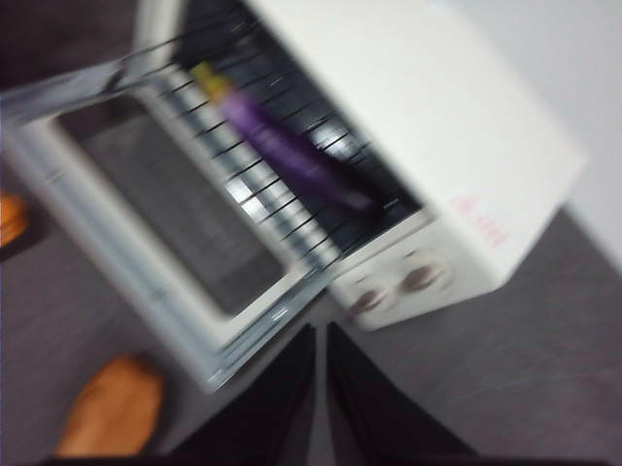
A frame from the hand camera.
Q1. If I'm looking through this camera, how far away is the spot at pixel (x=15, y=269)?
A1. 35.2 centimetres.

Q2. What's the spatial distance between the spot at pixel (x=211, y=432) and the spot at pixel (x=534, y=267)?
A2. 65.0 centimetres.

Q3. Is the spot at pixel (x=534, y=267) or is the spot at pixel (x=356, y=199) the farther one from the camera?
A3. The spot at pixel (x=534, y=267).

